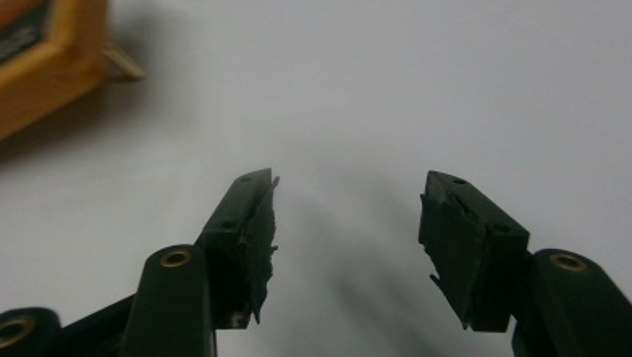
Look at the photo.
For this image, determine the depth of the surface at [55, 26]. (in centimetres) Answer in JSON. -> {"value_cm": 14.6}
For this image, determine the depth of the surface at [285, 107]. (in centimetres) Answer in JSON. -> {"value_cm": 19.3}
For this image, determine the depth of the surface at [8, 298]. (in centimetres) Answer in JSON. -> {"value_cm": 14.9}
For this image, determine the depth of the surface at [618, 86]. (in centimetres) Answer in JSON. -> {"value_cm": 17.7}
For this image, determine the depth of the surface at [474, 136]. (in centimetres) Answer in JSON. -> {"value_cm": 17.1}
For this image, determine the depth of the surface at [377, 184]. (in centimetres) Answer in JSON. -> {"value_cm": 16.3}
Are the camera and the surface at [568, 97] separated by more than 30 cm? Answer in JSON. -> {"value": false}
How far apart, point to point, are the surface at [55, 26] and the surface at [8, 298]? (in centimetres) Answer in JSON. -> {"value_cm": 11.8}
